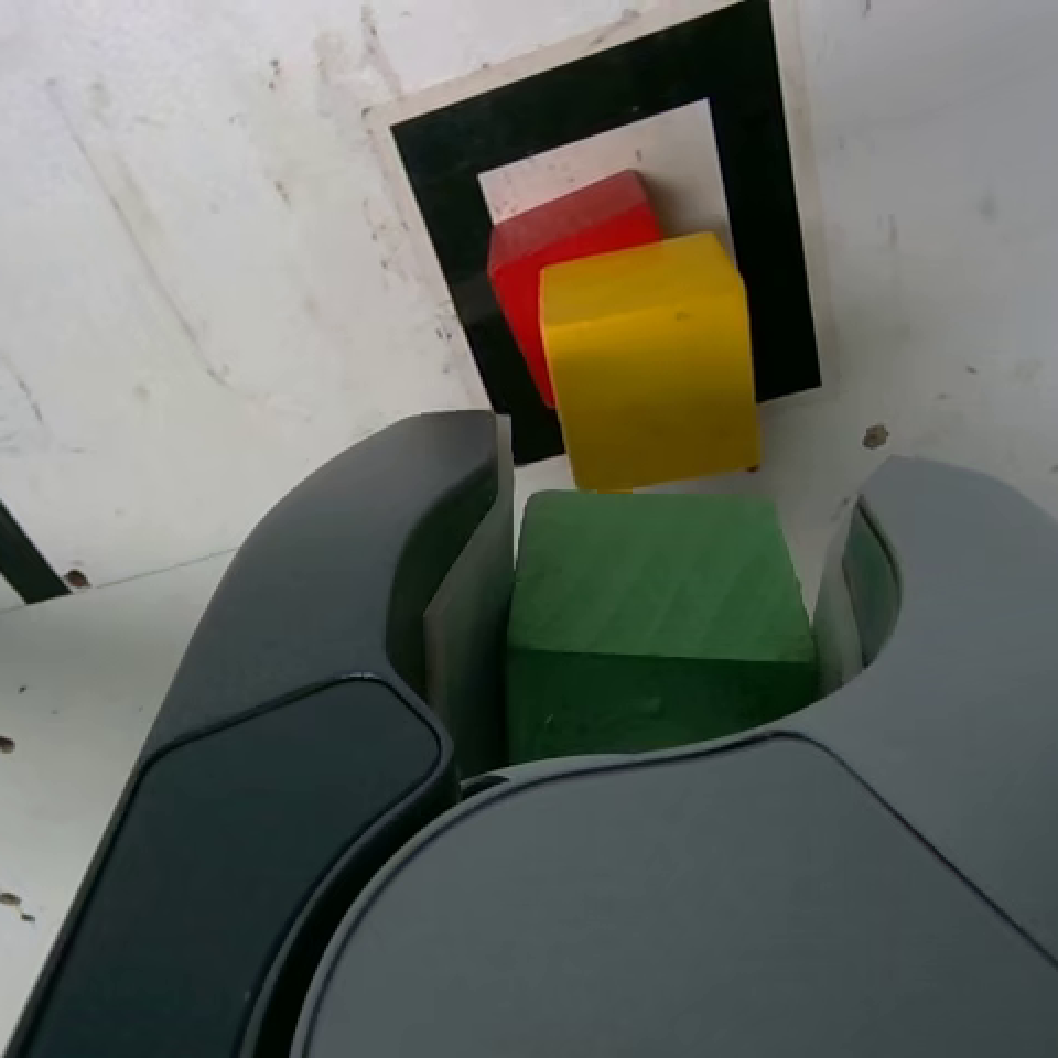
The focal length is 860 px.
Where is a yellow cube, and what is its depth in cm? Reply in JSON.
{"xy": [646, 329], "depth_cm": 16.6}
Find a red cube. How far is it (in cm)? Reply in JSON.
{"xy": [602, 219], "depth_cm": 19.9}
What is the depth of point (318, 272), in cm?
24.3
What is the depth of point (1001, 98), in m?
0.21
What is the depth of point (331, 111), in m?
0.22
